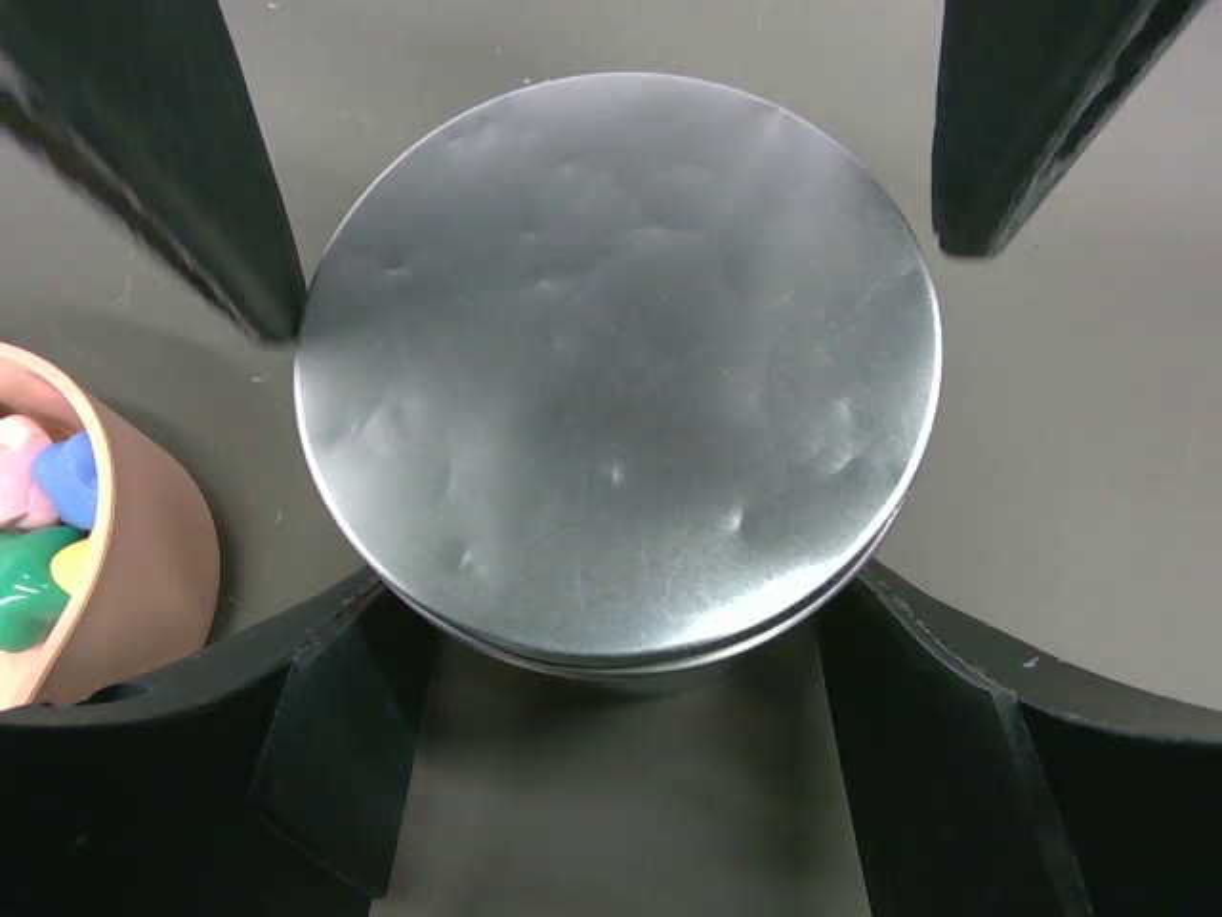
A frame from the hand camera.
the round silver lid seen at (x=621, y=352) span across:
3.0 inches
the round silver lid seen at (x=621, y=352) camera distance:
3.5 inches
